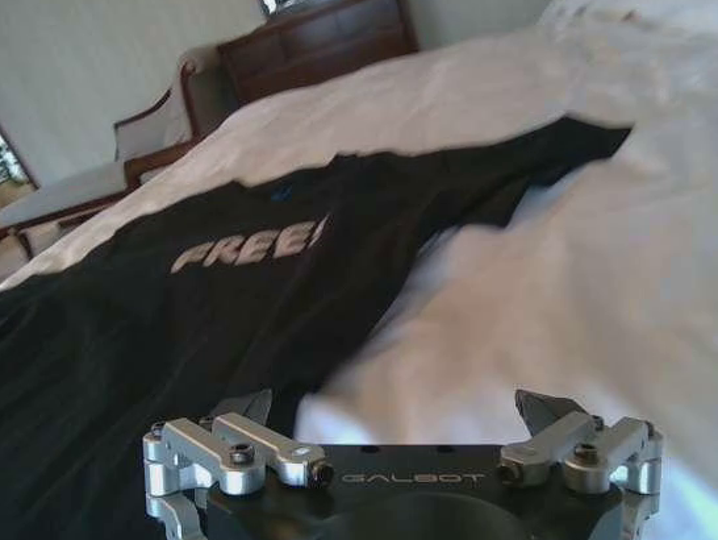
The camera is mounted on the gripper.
[request] Quick check: how far is the surface at 643,378 from the surface at 545,116?
[reply] 18.8 in
[request] Is the surface at 408,169 at less than 50 in from the camera? True or false?
[reply] true
[request] Depth of the surface at 33,478 from the viewer?
[reply] 11.8 in
[request] 20 in: is the surface at 643,378 farther than that from the camera? True or false?
[reply] false
[request] Work out how far the surface at 588,250 is from the camera's viewpoint.
[reply] 12.9 in
[request] distance camera the surface at 652,277
[reply] 11.2 in
[request] How far would I have to move to get from the surface at 652,277 to the surface at 408,169 in a straight line?
[reply] 13.9 in
[request] Let me know the depth of the surface at 545,116.
[reply] 24.8 in
